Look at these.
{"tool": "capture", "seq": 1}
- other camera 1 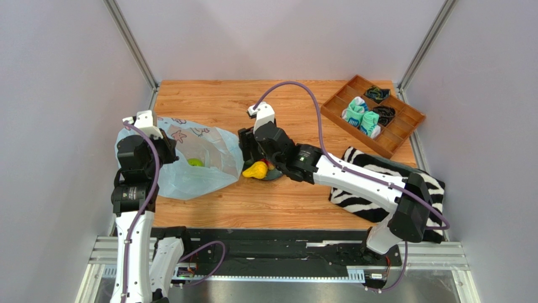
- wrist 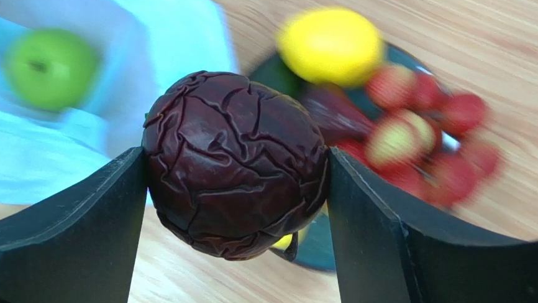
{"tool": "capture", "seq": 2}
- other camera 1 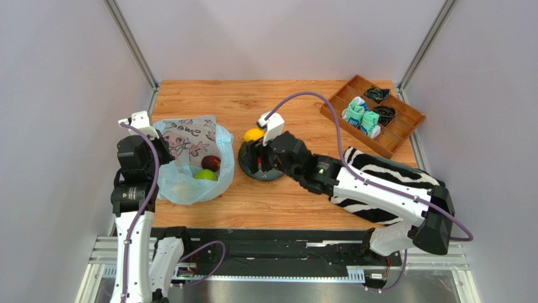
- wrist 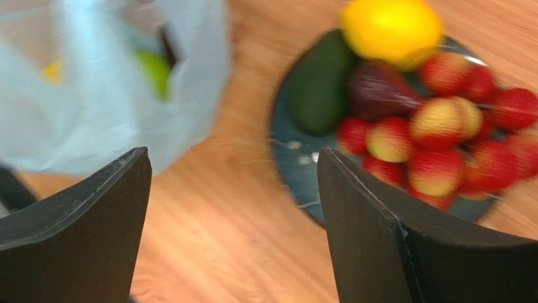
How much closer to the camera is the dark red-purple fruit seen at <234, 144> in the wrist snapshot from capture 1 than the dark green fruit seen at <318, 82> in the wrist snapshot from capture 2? 0.225 m
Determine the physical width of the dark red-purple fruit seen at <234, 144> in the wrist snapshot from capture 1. approximately 0.066 m
